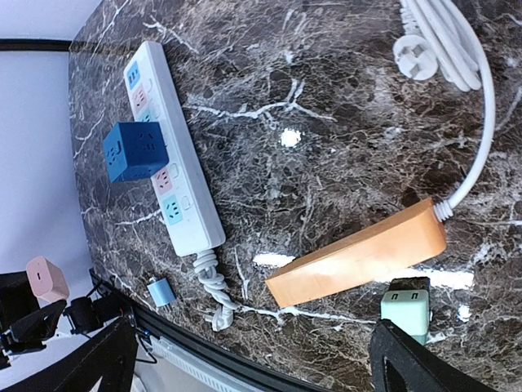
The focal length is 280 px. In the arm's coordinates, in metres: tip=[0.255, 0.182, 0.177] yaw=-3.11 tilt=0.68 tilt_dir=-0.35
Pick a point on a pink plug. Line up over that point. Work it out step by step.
Pink plug: at (46, 279)
Spot straight below the gripper: (358, 240)
Gap right in the picture: about -0.239 m
Gap up in the picture: about -0.055 m
Picture right, in the arm's axes = (cos(yaw), sin(yaw)) = (cos(-3.11), sin(-3.11)) = (-1.000, -0.032)
Picture up, in the arm's axes = (-sin(yaw), cos(yaw)) = (0.032, -1.000)
Move = gap right * picture right + gap up * picture up = -0.239 * (-1.000, -0.032) + (-0.055) * (0.032, -1.000) = (0.237, 0.063) m
Target = tip + move = (0.255, 0.182) + (0.237, 0.063) = (0.492, 0.245) m
Distance to move = sqrt(0.237^2 + 0.063^2) = 0.245 m
Lined up already (within 0.02 m)? 0.245 >= 0.02, so no
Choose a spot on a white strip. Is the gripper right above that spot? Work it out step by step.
White strip: at (181, 184)
Spot straight below the gripper: (358, 240)
Gap right in the picture: about -0.216 m
Gap up in the picture: about 0.018 m
Picture right, in the arm's axes = (cos(yaw), sin(yaw)) = (cos(-3.11), sin(-3.11)) = (-1.000, -0.032)
Picture up, in the arm's axes = (-sin(yaw), cos(yaw)) = (0.032, -1.000)
Move = gap right * picture right + gap up * picture up = -0.216 * (-1.000, -0.032) + 0.018 * (0.032, -1.000) = (0.217, -0.011) m
Target = tip + move = (0.255, 0.182) + (0.217, -0.011) = (0.472, 0.171) m
Distance to move = sqrt(0.217^2 + (-0.011)^2) = 0.217 m
Lined up (within 0.02 m)? 0.217 >= 0.02, so no
